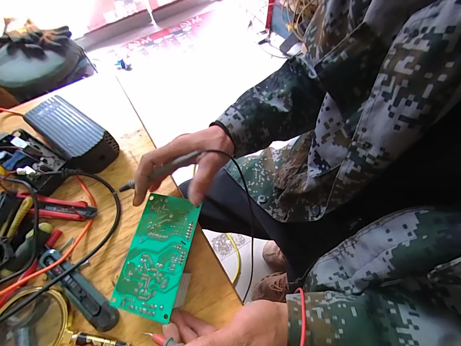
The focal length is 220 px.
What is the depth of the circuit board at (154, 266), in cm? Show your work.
Edges: (177, 197), (138, 315)
Real size parallel to the image plane ≈ 17.3 cm
Size in the image = √((177 − 138)² + (315 − 197)²) = 124 px
Depth = focal length × real size / size in the image = 220 × 17.3 / 124 = 30.7 cm
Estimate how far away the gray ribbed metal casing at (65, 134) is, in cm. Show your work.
Edges: (39, 103), (108, 165)
Real size parallel to the image plane ≈ 16.6 cm
Size in the image = √((108 − 39)² + (165 − 103)²) = 93 px
Depth = focal length × real size / size in the image = 220 × 16.6 / 93 = 39.3 cm
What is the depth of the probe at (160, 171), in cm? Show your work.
Edges: (118, 191), (201, 152)
Real size parallel to the image plane ≈ 12.7 cm
Size in the image = √((201 − 118)² + (191 − 152)²) = 92 px
Depth = focal length × real size / size in the image = 220 × 12.7 / 92 = 30.4 cm
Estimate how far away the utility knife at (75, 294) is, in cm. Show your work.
Edges: (43, 252), (113, 327)
Real size parallel to the image plane ≈ 14.4 cm
Size in the image = √((113 − 43)² + (327 − 252)²) = 103 px
Depth = focal length × real size / size in the image = 220 × 14.4 / 103 = 30.8 cm
